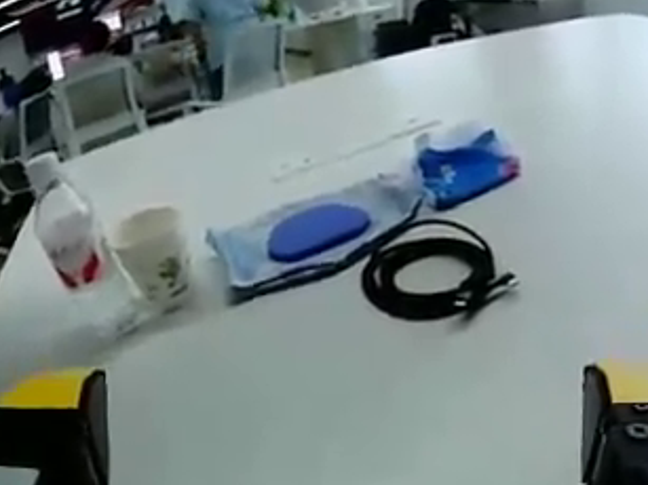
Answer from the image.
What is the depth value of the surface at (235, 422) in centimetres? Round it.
29 centimeters.
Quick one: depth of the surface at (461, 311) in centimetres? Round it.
33 centimeters.
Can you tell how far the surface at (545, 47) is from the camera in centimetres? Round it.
106 centimeters.
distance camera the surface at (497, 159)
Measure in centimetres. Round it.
51 centimeters.
